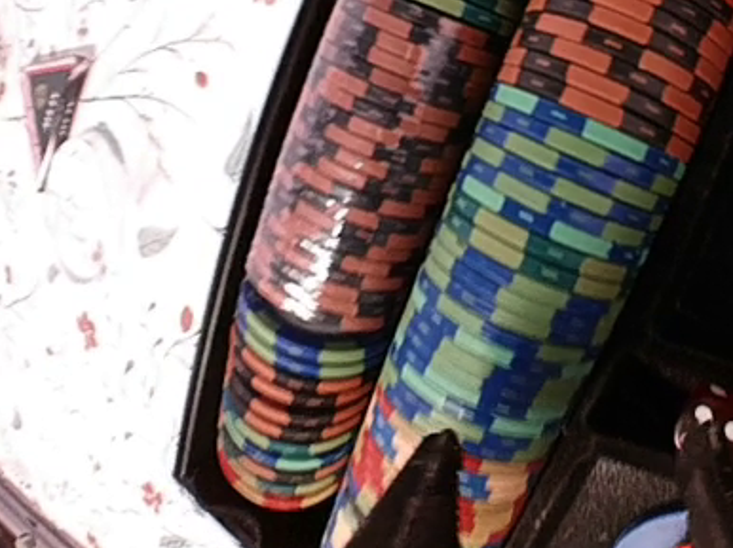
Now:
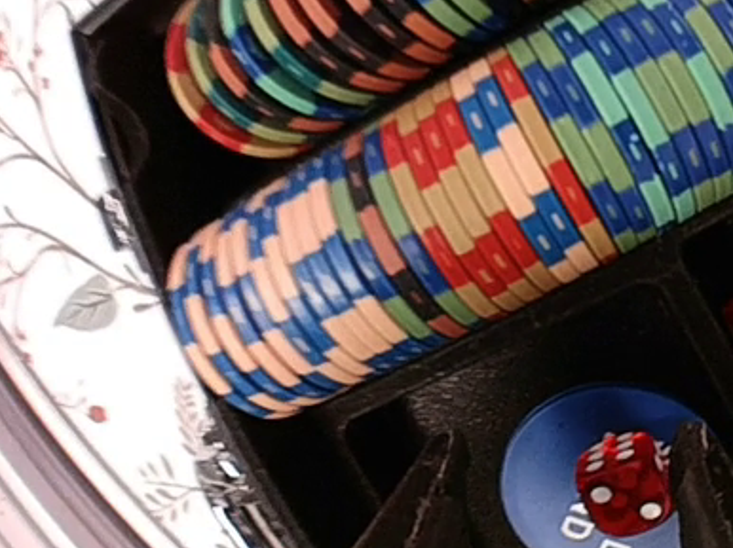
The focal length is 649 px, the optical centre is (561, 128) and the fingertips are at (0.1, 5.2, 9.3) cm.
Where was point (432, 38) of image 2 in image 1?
[346, 386]
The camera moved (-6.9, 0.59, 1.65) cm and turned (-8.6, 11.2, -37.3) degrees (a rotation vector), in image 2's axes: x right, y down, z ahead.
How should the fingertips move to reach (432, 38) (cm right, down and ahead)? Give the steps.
In image 1: (346, 386)
Lens distortion: too large to triangulate
Depth: about 10.4 cm
Right of the camera = (x - centre x) * depth / focal length = (432 - 561) * 10.4 / 649 = -2.1 cm
Down from the camera = (y - centre y) * depth / focal length = (38 - 128) * 10.4 / 649 = -1.4 cm
Offset = (right, down, depth) - fingertips = (-2.1, -1.4, 10.4) - (0.1, 5.2, 9.3) = (-2.2, -6.6, 1.1) cm
Between the fingers? no
